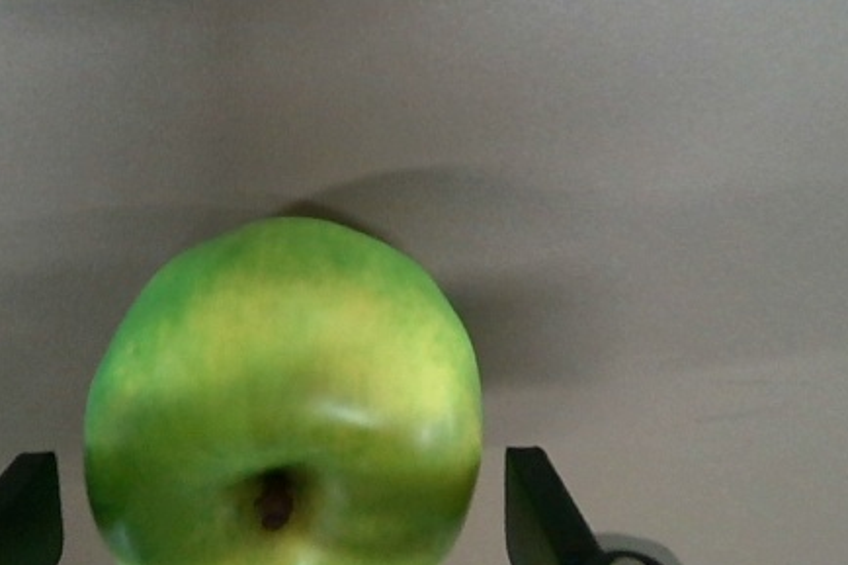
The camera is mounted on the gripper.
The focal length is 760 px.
Seen from the wrist camera, the apple sits off the gripper axis vertically, at 0.027m up.
